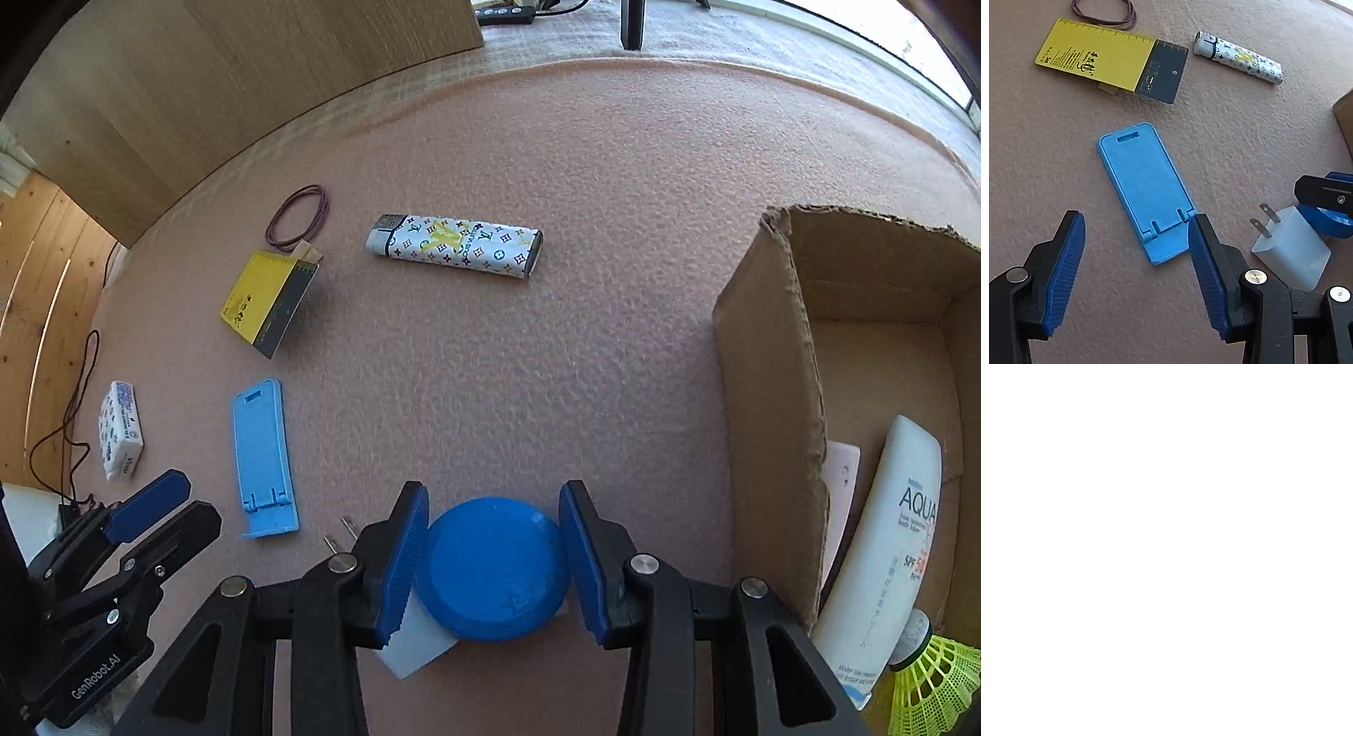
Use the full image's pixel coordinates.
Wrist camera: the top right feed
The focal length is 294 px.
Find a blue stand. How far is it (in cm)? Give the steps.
Location: (1143, 189)
Endpoints: (1121, 129), (1181, 253)
Span in the image = √((1181 − 1121)² + (253 − 129)²) = 138 px
Actual span ≈ 7.8 cm
Distance = focal length × actual span ÷ span in the image = 294 × 7.8 ÷ 138 = 16.6 cm
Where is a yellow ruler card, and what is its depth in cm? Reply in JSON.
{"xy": [1109, 58], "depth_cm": 18.2}
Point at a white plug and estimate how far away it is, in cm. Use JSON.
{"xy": [1293, 248], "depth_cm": 14.7}
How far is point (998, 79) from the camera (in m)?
0.169
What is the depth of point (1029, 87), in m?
0.172
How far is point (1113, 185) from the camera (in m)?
0.160
